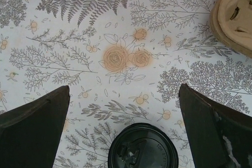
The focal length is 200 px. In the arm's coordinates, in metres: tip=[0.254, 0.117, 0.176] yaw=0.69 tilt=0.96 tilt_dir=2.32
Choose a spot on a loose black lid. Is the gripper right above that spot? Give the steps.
Loose black lid: at (143, 153)
Where the gripper would land: (134, 86)
Offset right in the picture ≈ 0.014 m
Offset up in the picture ≈ -0.096 m
Picture right, in the arm's axes = (cos(yaw), sin(yaw)) = (cos(0.69), sin(0.69)) = (0.771, 0.637)
Picture up, in the arm's axes = (-sin(yaw), cos(yaw)) = (-0.637, 0.771)
Move = offset right × picture right + offset up × picture up = 0.014 × (0.771, 0.637) + (-0.096) × (-0.637, 0.771) = (0.072, -0.065) m
Target = tip + move = (0.254, 0.117) + (0.072, -0.065) = (0.326, 0.052) m
Distance to move = √(0.072² + (-0.065)²) = 0.097 m
Lined up (within 0.02 m)? 0.097 ≥ 0.02, so no
